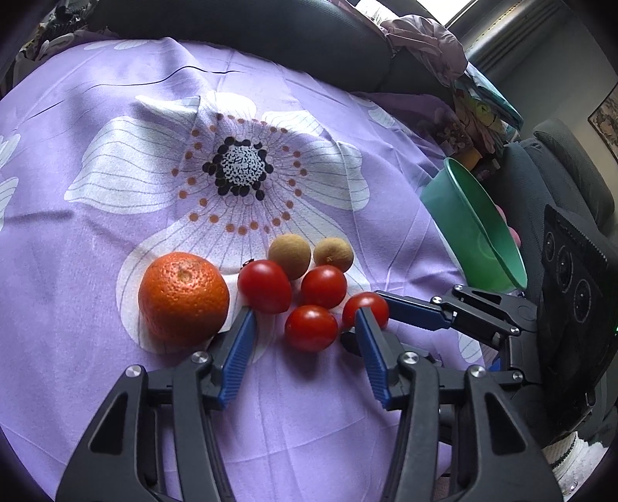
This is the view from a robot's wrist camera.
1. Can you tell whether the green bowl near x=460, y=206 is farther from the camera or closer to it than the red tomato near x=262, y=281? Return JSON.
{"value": "farther"}
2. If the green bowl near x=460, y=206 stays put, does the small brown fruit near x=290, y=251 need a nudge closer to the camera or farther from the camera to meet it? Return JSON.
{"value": "farther"}
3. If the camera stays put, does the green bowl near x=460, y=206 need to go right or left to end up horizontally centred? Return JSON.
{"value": "left"}
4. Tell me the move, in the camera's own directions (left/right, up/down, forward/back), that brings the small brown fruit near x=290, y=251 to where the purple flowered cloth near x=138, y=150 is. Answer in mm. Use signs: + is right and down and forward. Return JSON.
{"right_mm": -98, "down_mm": -65, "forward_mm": -24}
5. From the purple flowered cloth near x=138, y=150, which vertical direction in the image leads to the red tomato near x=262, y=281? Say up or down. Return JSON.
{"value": "down"}
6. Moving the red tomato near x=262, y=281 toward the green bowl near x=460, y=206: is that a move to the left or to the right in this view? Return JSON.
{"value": "right"}
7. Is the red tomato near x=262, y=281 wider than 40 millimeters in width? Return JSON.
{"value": false}
